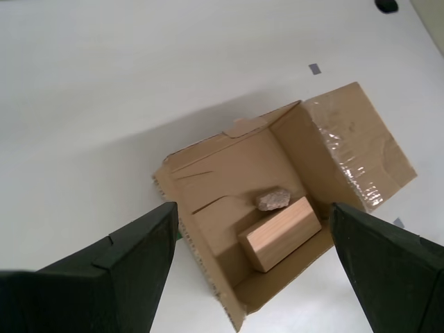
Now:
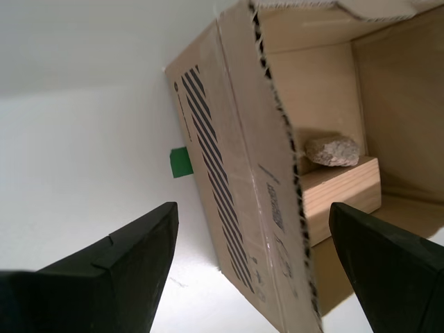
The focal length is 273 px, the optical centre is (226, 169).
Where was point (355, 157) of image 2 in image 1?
[285, 200]
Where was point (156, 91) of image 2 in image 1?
[151, 194]
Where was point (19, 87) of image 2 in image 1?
[80, 211]
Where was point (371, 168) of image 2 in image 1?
[302, 204]
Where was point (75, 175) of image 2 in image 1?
hidden
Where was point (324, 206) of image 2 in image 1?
[272, 237]
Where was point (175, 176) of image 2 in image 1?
hidden
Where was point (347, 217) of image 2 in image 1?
on the gripper
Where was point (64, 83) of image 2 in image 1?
[101, 203]
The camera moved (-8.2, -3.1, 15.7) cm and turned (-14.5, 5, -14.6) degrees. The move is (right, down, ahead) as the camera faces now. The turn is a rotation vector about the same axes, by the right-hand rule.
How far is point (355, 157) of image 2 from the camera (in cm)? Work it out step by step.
Match in image 1: (285, 200)
Lens distortion: small
Without the rotation = (285, 200) rotated by (14.5, -5, 14.6) degrees = (260, 142)
Disparity in x = 260 - 355 = -95 px
Pixels from centre = 260 - 226 = 34 px
Depth = (focal length * move right - pixels from centre * move ahead) / disparity = (273 * (-8.2) - 34 * 15.7) / (-95) = (-2238.6 - 533.8) / (-95) = -2772.4 / (-95) = 29.2 cm
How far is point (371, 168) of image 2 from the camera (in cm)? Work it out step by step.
Match in image 1: (302, 204)
Lens distortion: small
Without the rotation = (302, 204) rotated by (14.5, -5, 14.6) degrees = (274, 150)
Disparity in x = 274 - 371 = -97 px
Pixels from centre = 274 - 226 = 48 px
Depth = (focal length * move right - pixels from centre * move ahead) / disparity = (273 * (-8.2) - 48 * 15.7) / (-97) = (-2238.6 - 753.6) / (-97) = -2992.2 / (-97) = 30.8 cm
